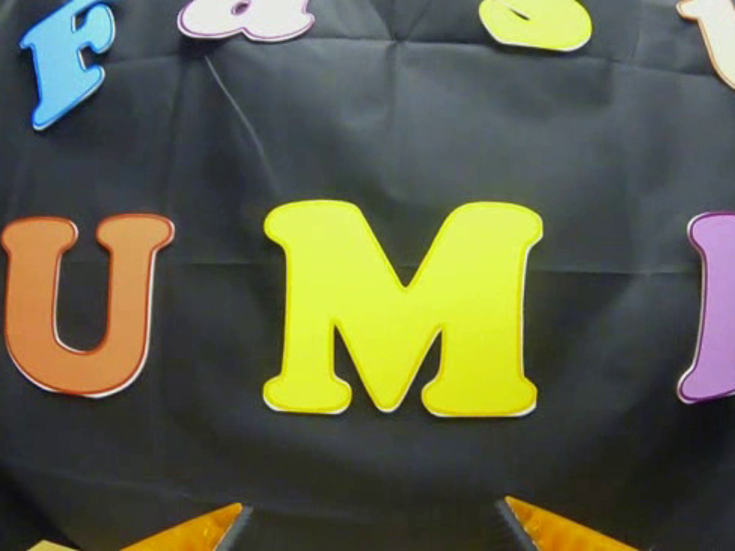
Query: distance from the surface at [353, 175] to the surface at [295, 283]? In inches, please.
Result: It's about 7 inches.
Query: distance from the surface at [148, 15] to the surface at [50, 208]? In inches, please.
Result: It's about 16 inches.
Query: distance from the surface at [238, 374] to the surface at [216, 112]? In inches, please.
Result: It's about 16 inches.
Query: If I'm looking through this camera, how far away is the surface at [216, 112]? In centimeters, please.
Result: 60 centimeters, roughly.
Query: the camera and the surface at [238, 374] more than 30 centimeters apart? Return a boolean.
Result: true
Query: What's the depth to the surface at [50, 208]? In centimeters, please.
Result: Roughly 60 centimeters from the viewpoint.
